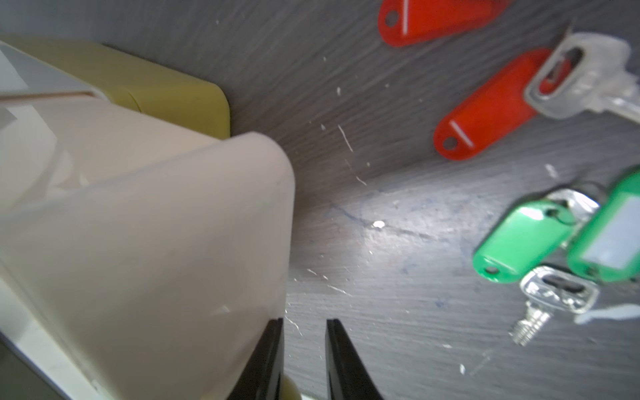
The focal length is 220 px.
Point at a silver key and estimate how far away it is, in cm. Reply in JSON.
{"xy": [554, 289], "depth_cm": 11.1}
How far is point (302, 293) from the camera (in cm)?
22.0
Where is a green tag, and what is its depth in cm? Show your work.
Position in the image: (536, 227)
Edges: (504, 219), (541, 261)
Size in pixels = √((541 - 504)² + (261 - 219)²) = 56 px
Real size ≈ 2.6 cm
Depth = focal length × real size / size in pixels = 220 × 2.6 / 56 = 10.2 cm
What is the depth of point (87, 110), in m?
0.103
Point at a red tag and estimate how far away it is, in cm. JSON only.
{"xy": [427, 20], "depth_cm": 9.3}
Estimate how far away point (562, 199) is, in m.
0.096
